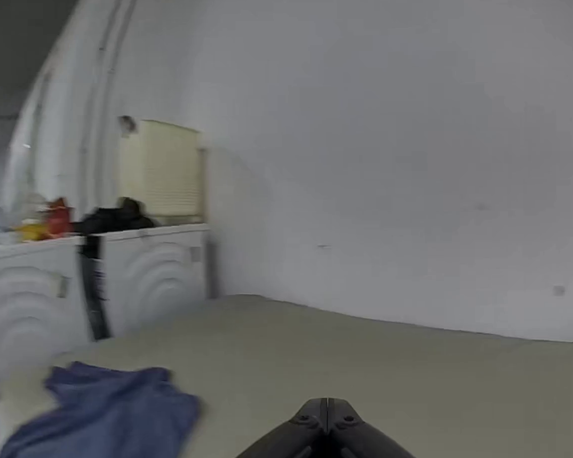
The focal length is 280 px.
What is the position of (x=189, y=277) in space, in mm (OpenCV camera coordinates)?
(-466, 214, 1297)

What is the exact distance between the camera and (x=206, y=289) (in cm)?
139.3

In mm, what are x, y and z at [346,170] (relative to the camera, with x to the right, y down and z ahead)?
(239, -243, 1145)

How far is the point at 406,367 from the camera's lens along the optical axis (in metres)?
0.62

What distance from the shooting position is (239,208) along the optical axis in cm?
144.0

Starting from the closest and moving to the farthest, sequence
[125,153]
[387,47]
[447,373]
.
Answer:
1. [447,373]
2. [387,47]
3. [125,153]

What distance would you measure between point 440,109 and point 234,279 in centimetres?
124.3

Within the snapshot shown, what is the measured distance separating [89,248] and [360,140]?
1.14 m

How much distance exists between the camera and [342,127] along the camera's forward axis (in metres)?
1.15

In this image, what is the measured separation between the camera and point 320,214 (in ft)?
3.96

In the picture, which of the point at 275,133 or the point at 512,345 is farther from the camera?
the point at 275,133

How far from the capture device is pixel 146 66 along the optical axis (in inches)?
73.73

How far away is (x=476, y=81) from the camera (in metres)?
0.86

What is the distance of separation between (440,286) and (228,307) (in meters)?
0.86

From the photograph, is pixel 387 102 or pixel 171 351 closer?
pixel 171 351

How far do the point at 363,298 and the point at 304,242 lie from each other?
1.166 ft

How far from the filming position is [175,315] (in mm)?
1048

